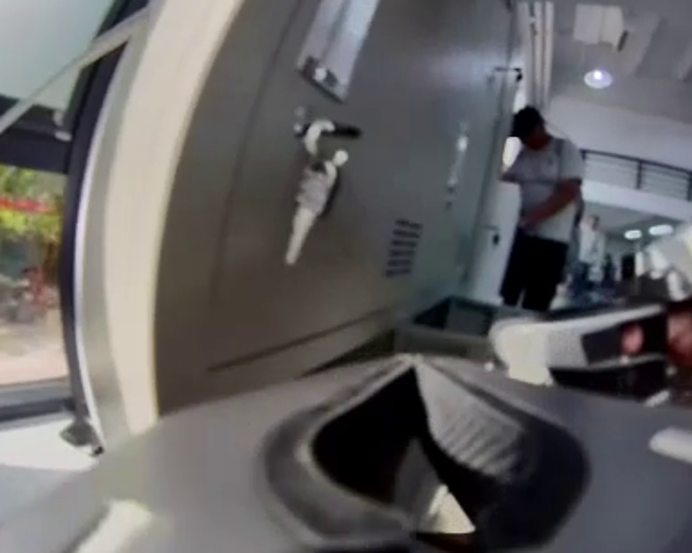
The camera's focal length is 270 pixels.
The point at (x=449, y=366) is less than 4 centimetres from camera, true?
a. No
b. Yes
a

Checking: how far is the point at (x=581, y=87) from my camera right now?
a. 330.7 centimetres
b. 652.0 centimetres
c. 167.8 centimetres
a

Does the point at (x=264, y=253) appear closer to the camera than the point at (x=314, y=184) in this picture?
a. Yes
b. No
b

